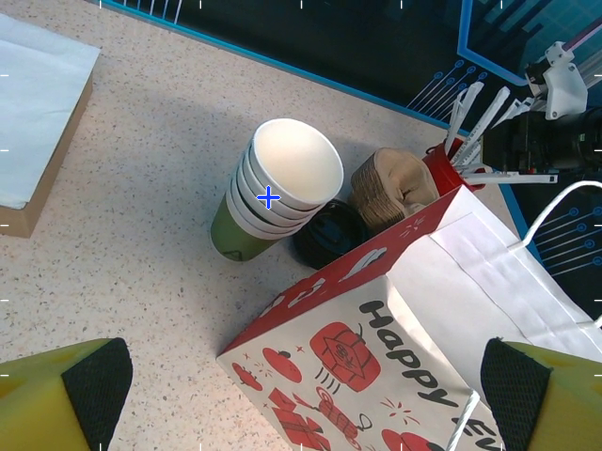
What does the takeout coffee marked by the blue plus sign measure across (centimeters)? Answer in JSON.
{"estimate_cm": 8.1}
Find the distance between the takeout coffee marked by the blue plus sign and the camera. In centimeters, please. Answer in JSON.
{"estimate_cm": 30.2}
